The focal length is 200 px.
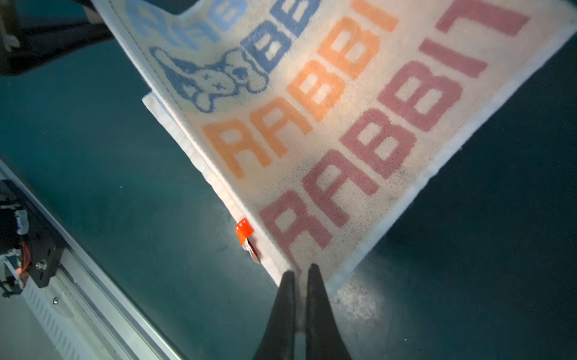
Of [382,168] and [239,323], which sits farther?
[239,323]

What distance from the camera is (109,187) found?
0.251 m

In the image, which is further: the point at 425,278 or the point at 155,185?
the point at 155,185

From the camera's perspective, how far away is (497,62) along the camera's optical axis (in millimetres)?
118

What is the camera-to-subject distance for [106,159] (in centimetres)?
25.5

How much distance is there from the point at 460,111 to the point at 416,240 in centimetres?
8.3

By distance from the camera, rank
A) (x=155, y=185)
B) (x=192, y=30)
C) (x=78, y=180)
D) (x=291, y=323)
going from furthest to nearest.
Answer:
(x=78, y=180) > (x=155, y=185) > (x=192, y=30) > (x=291, y=323)

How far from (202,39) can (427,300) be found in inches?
10.21

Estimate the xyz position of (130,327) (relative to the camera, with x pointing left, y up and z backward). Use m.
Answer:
(0.176, -0.167, -0.223)

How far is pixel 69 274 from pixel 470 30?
470 mm

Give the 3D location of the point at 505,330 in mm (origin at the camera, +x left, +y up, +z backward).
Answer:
(-131, -94, -123)

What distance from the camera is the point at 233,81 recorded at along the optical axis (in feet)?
0.549

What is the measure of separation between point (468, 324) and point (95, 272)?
0.373 metres

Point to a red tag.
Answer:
(244, 231)

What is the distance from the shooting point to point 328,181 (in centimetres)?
13.9

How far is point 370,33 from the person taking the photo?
15.1 centimetres

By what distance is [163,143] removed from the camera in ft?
0.738

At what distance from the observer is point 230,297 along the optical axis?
0.186 m
